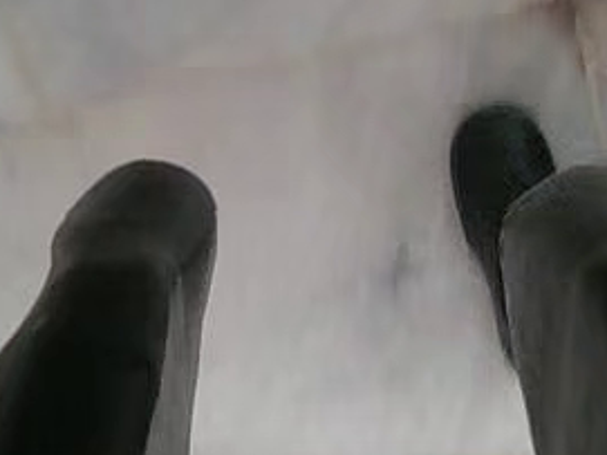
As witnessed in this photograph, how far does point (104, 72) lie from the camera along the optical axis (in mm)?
624

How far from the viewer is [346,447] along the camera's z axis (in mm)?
640

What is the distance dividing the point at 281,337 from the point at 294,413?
0.055 meters

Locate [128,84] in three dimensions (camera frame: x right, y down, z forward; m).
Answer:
(-0.122, -0.100, 0.623)

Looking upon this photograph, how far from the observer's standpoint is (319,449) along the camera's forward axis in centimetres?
64.2

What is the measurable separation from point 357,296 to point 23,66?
28.7 cm

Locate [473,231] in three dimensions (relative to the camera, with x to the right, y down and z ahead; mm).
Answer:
(115, 3, 607)

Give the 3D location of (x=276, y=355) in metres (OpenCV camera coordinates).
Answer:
(-0.019, 0.090, 0.637)

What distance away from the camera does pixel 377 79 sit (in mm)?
607

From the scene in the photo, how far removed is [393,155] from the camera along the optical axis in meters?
0.614

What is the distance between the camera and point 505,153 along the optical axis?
59.1 cm

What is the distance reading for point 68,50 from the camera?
625 millimetres

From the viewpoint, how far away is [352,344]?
2.071 ft

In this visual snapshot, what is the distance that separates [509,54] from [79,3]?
29.9 cm

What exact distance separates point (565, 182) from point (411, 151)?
1.692 ft

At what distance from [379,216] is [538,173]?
110mm

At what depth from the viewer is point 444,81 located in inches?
23.79

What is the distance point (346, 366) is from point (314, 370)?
0.073 feet
